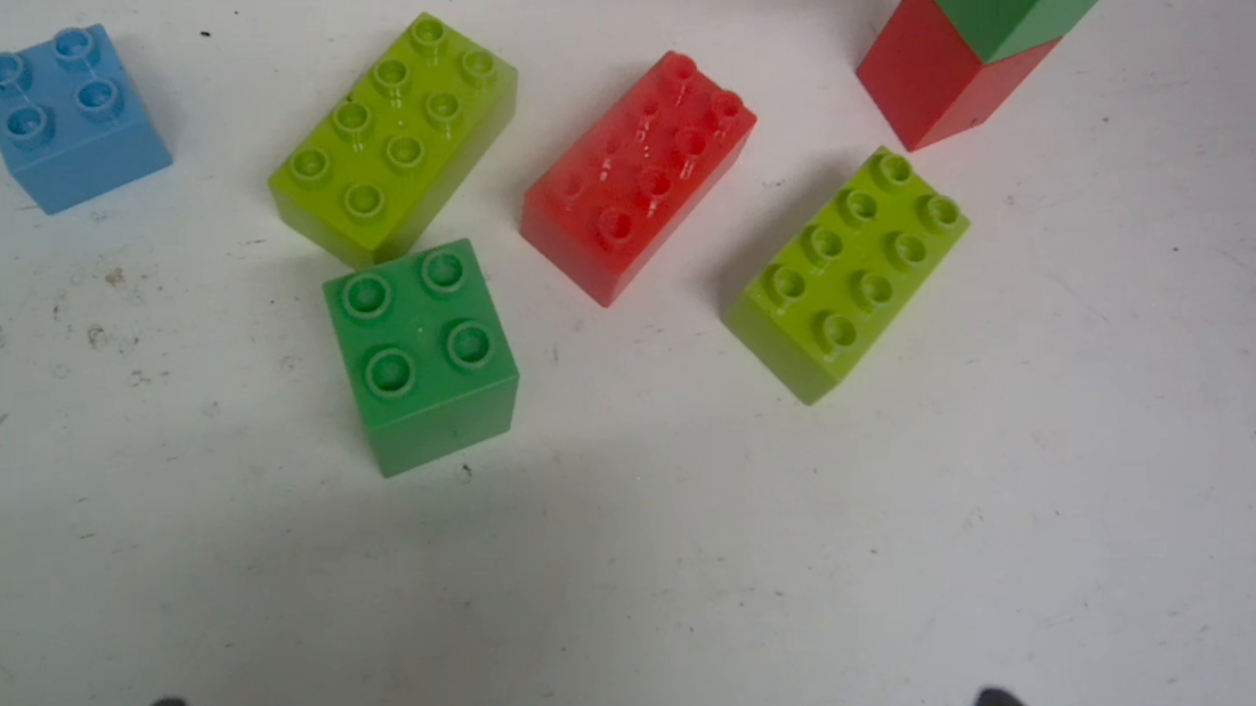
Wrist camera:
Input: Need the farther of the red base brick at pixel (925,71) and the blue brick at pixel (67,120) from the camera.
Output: red base brick
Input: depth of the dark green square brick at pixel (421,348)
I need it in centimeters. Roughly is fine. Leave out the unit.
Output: 15
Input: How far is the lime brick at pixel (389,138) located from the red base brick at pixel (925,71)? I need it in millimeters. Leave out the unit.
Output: 153
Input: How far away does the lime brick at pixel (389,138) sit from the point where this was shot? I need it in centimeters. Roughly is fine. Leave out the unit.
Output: 19
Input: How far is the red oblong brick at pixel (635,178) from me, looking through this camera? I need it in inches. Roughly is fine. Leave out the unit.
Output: 8
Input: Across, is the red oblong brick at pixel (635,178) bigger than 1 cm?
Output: Yes.
